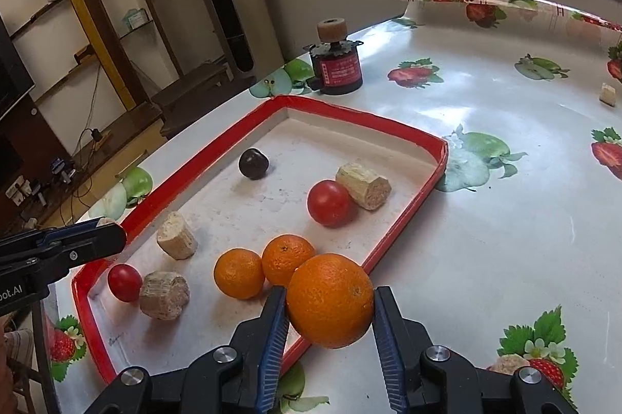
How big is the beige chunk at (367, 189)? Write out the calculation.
True span ≈ 4.2 cm
Endpoints: (337, 173), (386, 199)
Apparent span = √((386 - 337)² + (199 - 173)²) = 55 px
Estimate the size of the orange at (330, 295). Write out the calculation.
True span ≈ 3.5 cm
Endpoints: (330, 254), (330, 348)
Apparent span = 348 - 254 = 94 px
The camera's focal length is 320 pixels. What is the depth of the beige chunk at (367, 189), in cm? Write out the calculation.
Distance = focal length × true span / apparent span = 320 × 4.2 / 55 = 24.4 cm
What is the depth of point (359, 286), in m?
0.110
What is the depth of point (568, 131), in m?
0.251
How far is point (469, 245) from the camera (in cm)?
20.2
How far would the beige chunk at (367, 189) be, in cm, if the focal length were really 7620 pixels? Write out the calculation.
Distance = focal length × true span / apparent span = 7620 × 4.2 / 55 = 581.9 cm
